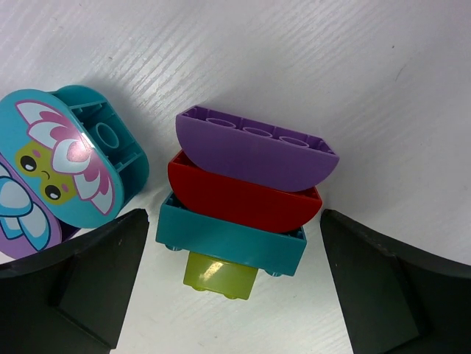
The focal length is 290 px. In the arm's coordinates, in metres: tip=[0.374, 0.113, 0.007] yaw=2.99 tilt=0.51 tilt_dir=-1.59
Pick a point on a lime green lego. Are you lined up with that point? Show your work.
Lime green lego: at (231, 279)
Spot straight below the gripper: (232, 216)
Offset right in the picture: about 0.002 m
Offset up in the picture: about -0.018 m
Picture right, in the arm's axes = (cos(yaw), sin(yaw)) = (cos(2.99), sin(2.99)) = (-0.989, 0.151)
Picture up, in the arm's axes = (-sin(yaw), cos(yaw)) = (-0.151, -0.989)
Move = offset right * picture right + offset up * picture up = 0.002 * (-0.989, 0.151) + (-0.018) * (-0.151, -0.989) = (0.001, 0.018) m
New position = tip + move = (0.374, 0.113) + (0.001, 0.018) = (0.375, 0.131) m
Length of the move = sqrt(0.001^2 + 0.018^2) = 0.018 m
Lined up (within 0.02 m)? 0.018 < 0.02, so yes
